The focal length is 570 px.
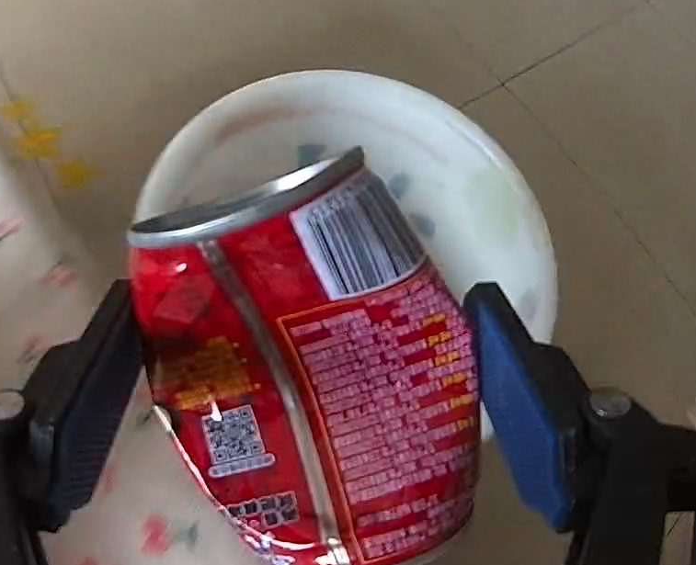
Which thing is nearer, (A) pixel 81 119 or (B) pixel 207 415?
(B) pixel 207 415

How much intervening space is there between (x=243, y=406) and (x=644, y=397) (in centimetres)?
66.2

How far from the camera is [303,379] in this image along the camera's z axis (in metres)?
0.097

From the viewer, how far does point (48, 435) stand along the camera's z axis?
2.73 inches

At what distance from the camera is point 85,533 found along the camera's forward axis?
0.159 meters

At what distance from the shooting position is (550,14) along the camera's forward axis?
0.863 meters

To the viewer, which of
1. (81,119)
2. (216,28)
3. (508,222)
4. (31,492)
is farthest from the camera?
(216,28)

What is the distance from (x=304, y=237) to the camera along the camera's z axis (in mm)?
97

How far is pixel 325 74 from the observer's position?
0.864ft

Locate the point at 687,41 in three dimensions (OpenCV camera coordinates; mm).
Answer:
(754, -469, 989)

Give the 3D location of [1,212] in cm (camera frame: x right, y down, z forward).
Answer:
(-13.3, -2.1, 18.8)

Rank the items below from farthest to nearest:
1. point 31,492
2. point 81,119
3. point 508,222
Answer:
point 81,119
point 508,222
point 31,492

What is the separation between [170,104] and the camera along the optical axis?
589 mm

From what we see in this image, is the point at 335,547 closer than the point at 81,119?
Yes

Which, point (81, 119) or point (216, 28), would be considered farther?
point (216, 28)

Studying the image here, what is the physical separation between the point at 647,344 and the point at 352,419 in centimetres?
67.5

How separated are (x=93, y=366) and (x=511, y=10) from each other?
0.934m

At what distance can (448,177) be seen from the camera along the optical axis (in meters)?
0.305

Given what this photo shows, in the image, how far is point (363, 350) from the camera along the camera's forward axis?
9.8 centimetres

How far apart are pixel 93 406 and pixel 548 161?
0.729 meters

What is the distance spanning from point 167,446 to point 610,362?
1.912ft

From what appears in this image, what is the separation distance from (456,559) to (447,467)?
473mm

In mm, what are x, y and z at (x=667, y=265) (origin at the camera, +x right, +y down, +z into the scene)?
(450, 0, 711)
